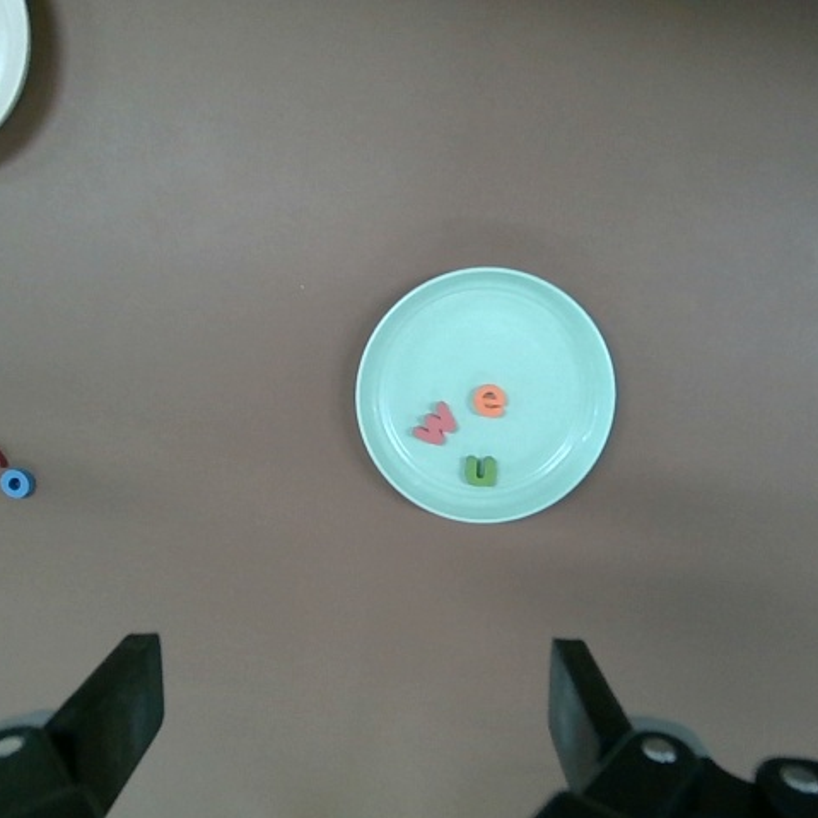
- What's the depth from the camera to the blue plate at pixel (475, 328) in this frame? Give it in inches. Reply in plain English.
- Maybe 20.5 inches.
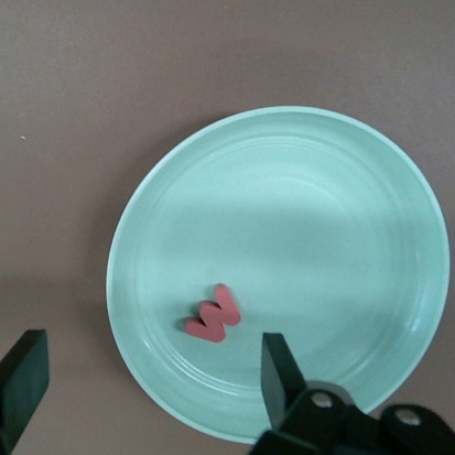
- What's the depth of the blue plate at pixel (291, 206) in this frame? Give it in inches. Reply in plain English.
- Maybe 10.1 inches.
